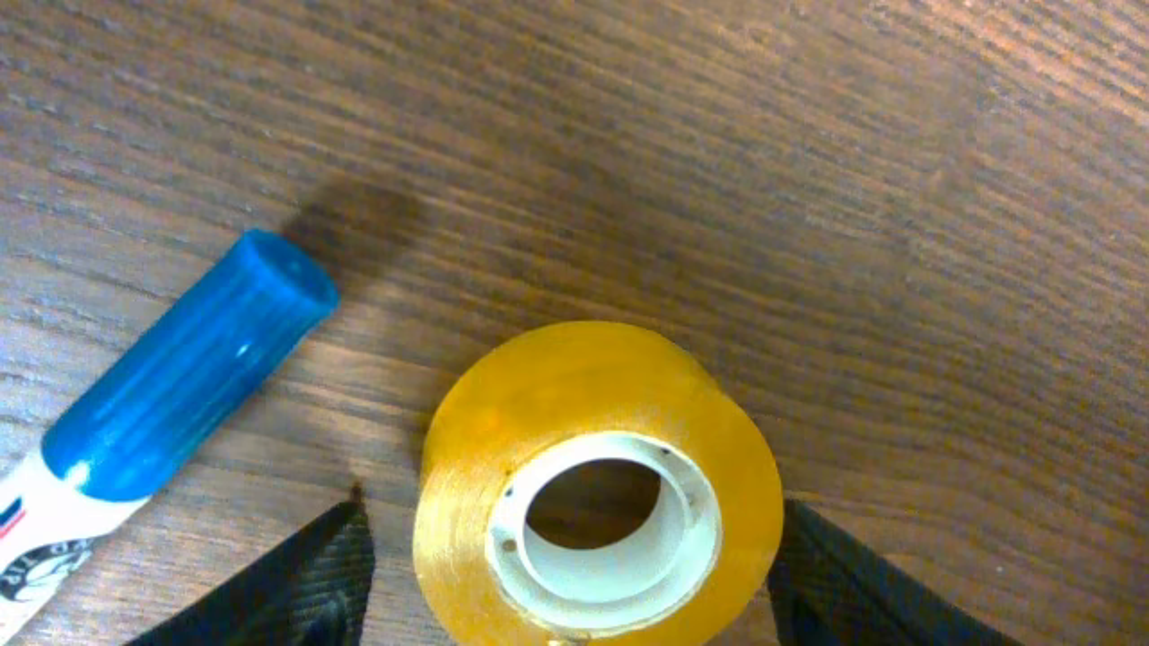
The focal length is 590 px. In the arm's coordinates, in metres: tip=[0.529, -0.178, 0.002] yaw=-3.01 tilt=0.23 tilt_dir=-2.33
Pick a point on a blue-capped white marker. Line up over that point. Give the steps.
Blue-capped white marker: pixel (117, 445)
Going straight down, the gripper lands at: (570, 530)
Error right in the image ~ -0.058 m
Error up in the image ~ 0.024 m
Image right, in the arm's axes = (cos(yaw), sin(yaw)) = (cos(-3.01), sin(-3.01)) = (-0.991, -0.131)
Image up, in the arm's axes = (-sin(yaw), cos(yaw)) = (0.131, -0.991)
Move = error right * image right + error up * image up = -0.058 * (-0.991, -0.131) + 0.024 * (0.131, -0.991) = (0.061, -0.016) m
New position = tip + move = (0.529, -0.178) + (0.061, -0.016) = (0.590, -0.194) m
Distance to move = sqrt(0.061**2 + (-0.016)**2) = 0.063 m
Lined up before moving (within 0.02 m)? 0.063 >= 0.02, so no
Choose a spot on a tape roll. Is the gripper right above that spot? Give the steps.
Tape roll: pixel (587, 392)
Going straight down, the gripper lands at: (570, 530)
Error right in the image ~ 0.000 m
Error up in the image ~ 0.029 m
Image right, in the arm's axes = (cos(yaw), sin(yaw)) = (cos(-3.01), sin(-3.01)) = (-0.991, -0.131)
Image up, in the arm's axes = (-sin(yaw), cos(yaw)) = (0.131, -0.991)
Move = error right * image right + error up * image up = 0.000 * (-0.991, -0.131) + 0.029 * (0.131, -0.991) = (0.004, -0.029) m
New position = tip + move = (0.529, -0.178) + (0.004, -0.029) = (0.533, -0.207) m
Distance to move = sqrt(0.004**2 + (-0.029)**2) = 0.029 m
Lined up (within 0.02 m)? 0.029 >= 0.02, so no
